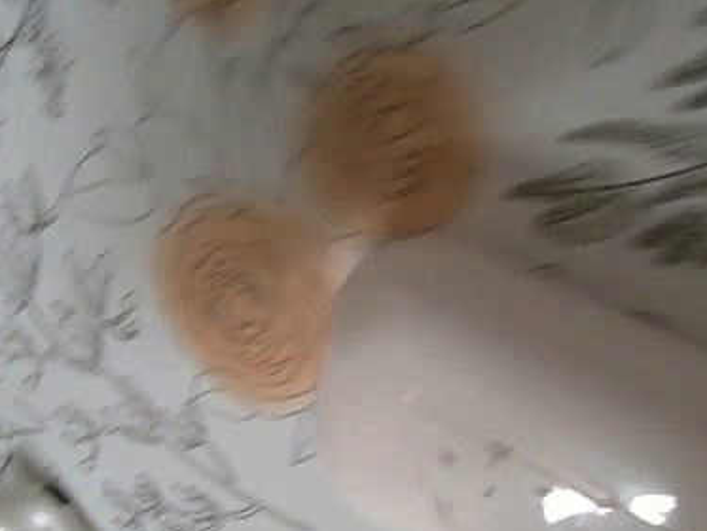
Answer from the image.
Estimate the distance that separates the white charging case at [544, 442] and the spot at [626, 36]. Tell me briefly.
It comes to 4.7cm.
For the log: distance between the white earbud at [42, 516] and the spot at [116, 471]? Tell me briefly.
They're about 2.9cm apart.
Report the depth value at the white charging case at [544, 442]. Tell me briefly.
The white charging case at [544, 442] sits about 8.4cm away.
How far away does the white earbud at [42, 516] sit from the point where this was shot? Tell me briefly.
18.0cm or so.
Could you check which is nearer to the camera, the spot at [594, 158] or the spot at [116, 471]? Tell me briefly.
The spot at [594, 158] is closest.
How far off is the spot at [435, 65] from whoever took this picture? Tell me briefly.
The depth is 9.8cm.
What's the 3D distance the spot at [594, 158] to the spot at [550, 384]? Tell me briefly.
Around 2.8cm, point to point.
So how far is the spot at [662, 418] from the spot at [435, 65]? Tell me briefly.
Roughly 5.2cm.
